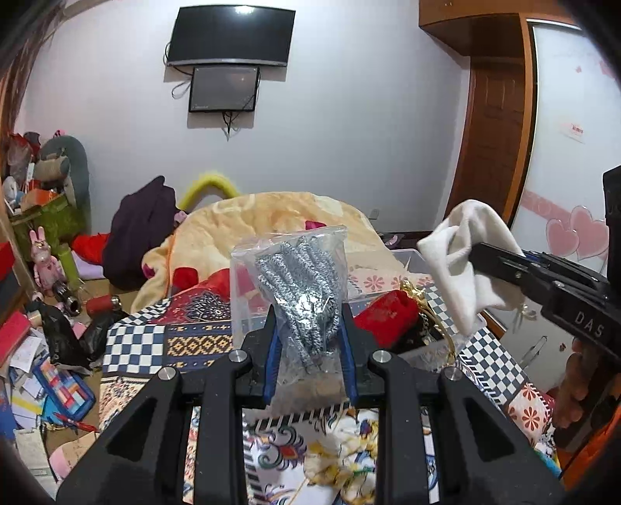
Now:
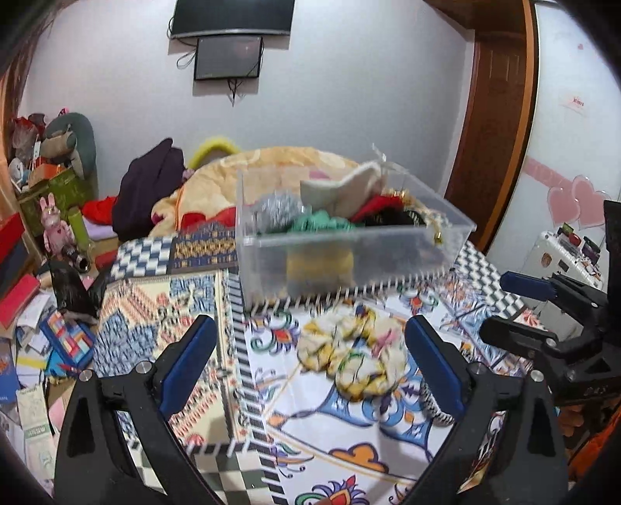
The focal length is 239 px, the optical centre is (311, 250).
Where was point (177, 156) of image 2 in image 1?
[169, 196]
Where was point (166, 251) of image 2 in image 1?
[158, 345]
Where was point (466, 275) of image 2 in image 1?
[470, 358]
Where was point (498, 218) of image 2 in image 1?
hidden
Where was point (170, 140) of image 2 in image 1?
[162, 178]
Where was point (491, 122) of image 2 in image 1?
[487, 151]
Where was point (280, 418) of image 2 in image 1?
out of view
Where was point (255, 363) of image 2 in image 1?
[264, 478]
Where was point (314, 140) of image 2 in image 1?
[310, 176]
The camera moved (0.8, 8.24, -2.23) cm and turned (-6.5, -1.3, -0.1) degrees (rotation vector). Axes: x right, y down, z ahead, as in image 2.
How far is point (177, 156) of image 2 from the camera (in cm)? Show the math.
Match in image 1: (169, 196)
Lens distortion: too large to triangulate
Estimated depth ≈ 77.0 cm
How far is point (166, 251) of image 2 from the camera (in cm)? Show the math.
Match in image 1: (158, 345)
Lens distortion: too large to triangulate
Estimated depth ≈ 25.5 cm
